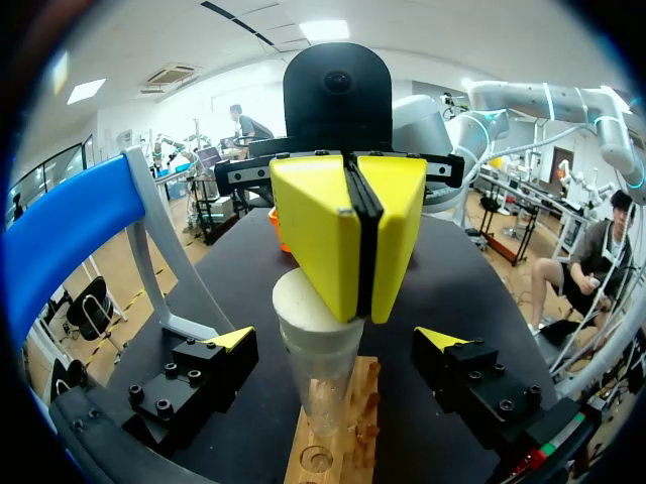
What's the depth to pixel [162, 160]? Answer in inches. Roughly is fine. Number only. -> 76
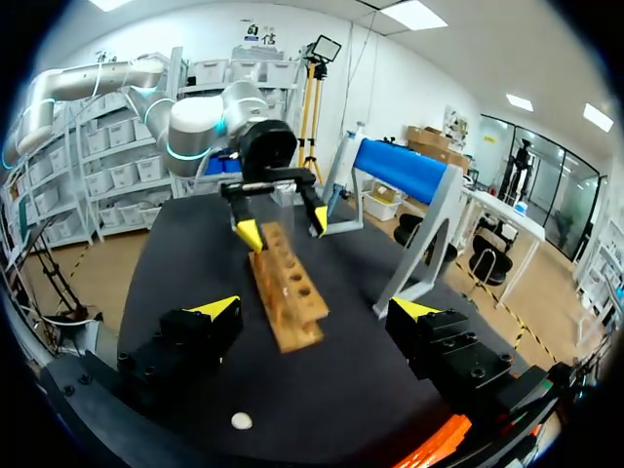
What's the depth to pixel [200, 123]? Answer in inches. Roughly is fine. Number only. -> 11
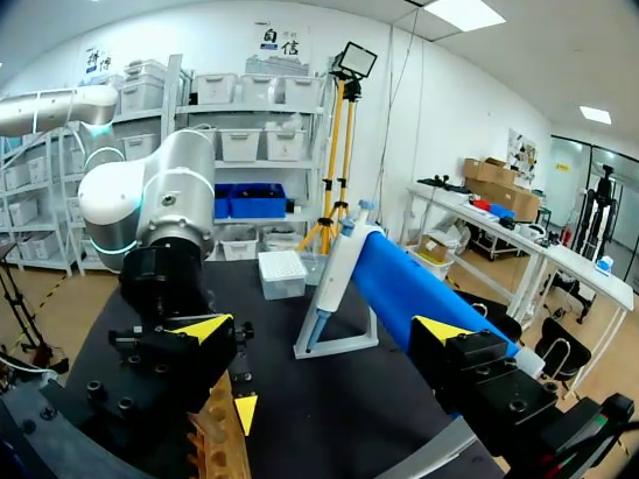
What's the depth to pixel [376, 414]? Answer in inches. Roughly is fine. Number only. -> 12
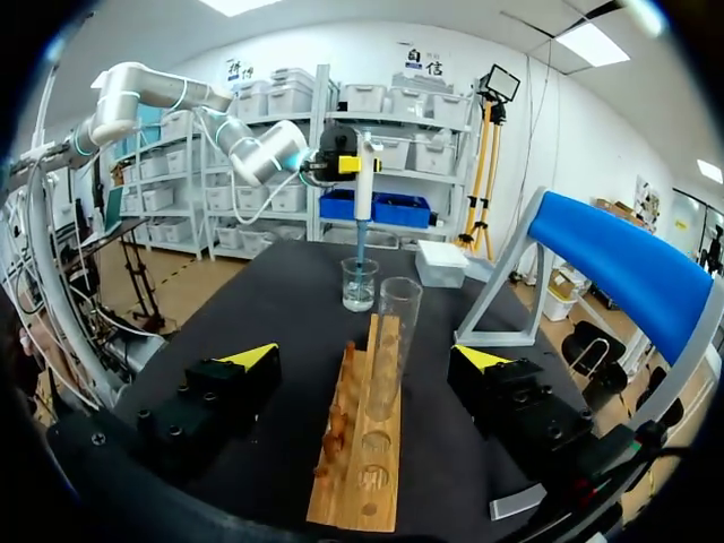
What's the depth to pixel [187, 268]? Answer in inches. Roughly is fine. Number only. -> 77
